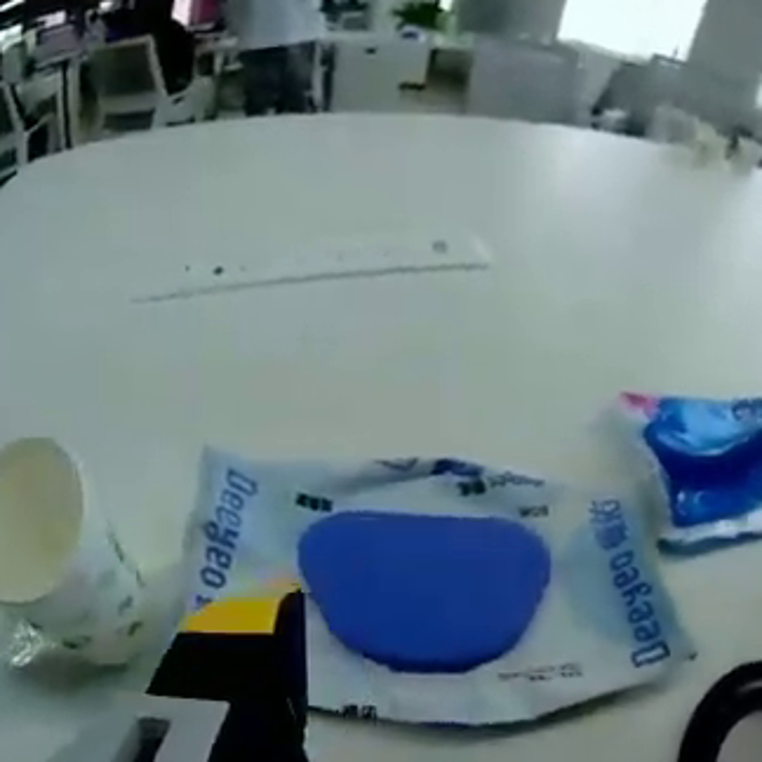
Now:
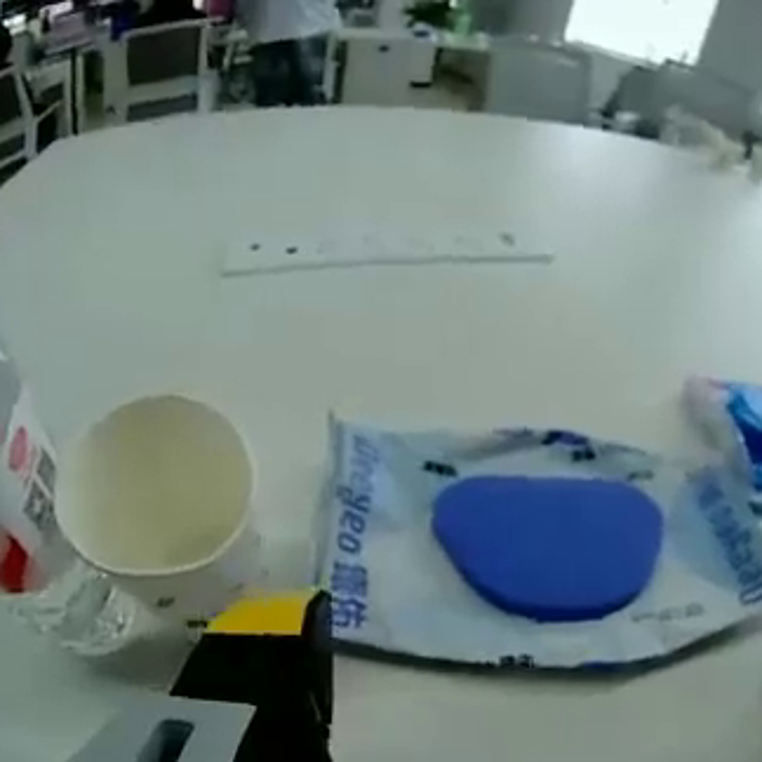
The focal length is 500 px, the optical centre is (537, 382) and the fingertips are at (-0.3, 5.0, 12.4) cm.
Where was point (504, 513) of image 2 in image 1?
[373, 554]
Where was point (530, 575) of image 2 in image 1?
[392, 621]
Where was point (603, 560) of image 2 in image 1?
[474, 609]
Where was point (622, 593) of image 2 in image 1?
[490, 646]
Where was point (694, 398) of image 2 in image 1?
[615, 419]
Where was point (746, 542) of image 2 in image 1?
[646, 593]
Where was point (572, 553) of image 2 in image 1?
[438, 600]
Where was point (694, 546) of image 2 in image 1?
[587, 594]
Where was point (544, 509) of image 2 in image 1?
[417, 549]
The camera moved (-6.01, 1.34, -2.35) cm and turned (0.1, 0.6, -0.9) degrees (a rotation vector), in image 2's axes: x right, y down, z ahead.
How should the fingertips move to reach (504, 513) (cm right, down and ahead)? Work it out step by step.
In image 1: (373, 554)
Lens distortion: too large to triangulate
Depth ≈ 22.0 cm
Right of the camera = (x - centre x) * depth / focal length = (504 - 537) * 22.0 / 500 = -1.5 cm
Down from the camera = (y - centre y) * depth / focal length = (513 - 382) * 22.0 / 500 = 5.8 cm
From the fingertips = (right, down, depth) - fingertips = (-1.5, 5.8, 22.0) - (-0.3, 5.0, 12.4) = (-1.2, 0.8, 9.6) cm
If I closed now, would that point be between the fingertips? no
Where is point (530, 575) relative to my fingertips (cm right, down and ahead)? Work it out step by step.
In image 1: (392, 621)
Lens distortion: too large to triangulate
Depth ≈ 19.9 cm
Right of the camera ≈ -0.3 cm
Down from the camera ≈ 8.1 cm
From the fingertips = (right, down, depth) - fingertips = (-0.3, 8.1, 19.9) - (-0.3, 5.0, 12.4) = (0.0, 3.1, 7.5) cm
If I closed now, would that point be between the fingertips? no
